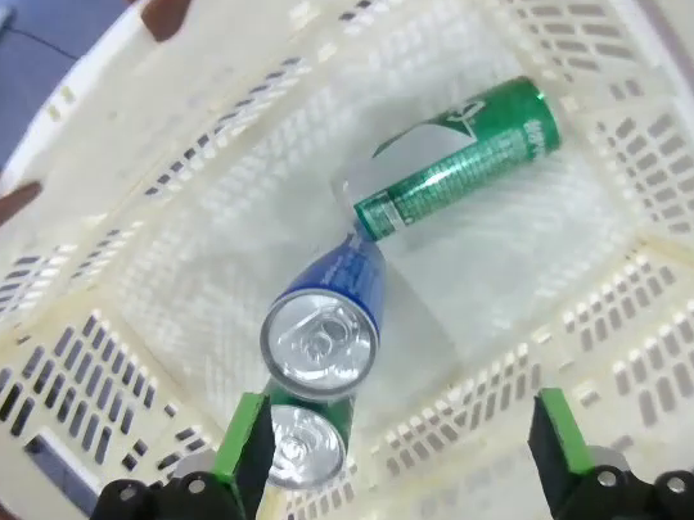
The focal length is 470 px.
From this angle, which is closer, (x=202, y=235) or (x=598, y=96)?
(x=598, y=96)

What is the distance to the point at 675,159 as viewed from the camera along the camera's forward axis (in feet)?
0.618

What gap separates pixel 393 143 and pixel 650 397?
197mm

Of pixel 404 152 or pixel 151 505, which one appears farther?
pixel 404 152

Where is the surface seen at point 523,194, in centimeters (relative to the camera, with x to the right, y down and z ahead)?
(11.9, -4.5, 29.8)

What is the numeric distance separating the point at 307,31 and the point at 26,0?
1366 millimetres

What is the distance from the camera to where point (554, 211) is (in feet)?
0.977

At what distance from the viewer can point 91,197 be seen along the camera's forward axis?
0.191m

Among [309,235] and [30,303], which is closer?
[30,303]

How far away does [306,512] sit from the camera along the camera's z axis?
0.312 meters

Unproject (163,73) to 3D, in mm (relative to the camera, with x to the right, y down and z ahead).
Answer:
(-63, -64, 143)

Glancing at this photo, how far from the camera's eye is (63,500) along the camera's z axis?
201mm

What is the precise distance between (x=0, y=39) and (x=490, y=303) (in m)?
1.528

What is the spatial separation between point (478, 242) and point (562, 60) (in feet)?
0.436

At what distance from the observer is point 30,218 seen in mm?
152

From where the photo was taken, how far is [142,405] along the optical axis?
309 mm

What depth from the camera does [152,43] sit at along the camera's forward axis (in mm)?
120
